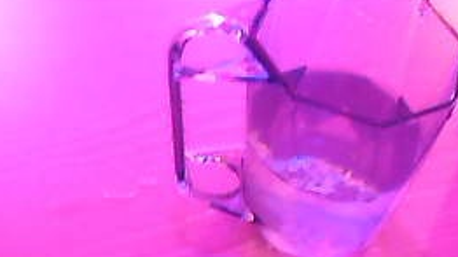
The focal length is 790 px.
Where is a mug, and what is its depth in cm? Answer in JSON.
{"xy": [343, 74], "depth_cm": 33.7}
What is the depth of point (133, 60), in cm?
40.2
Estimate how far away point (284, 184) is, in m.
0.306
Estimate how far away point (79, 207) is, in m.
0.343
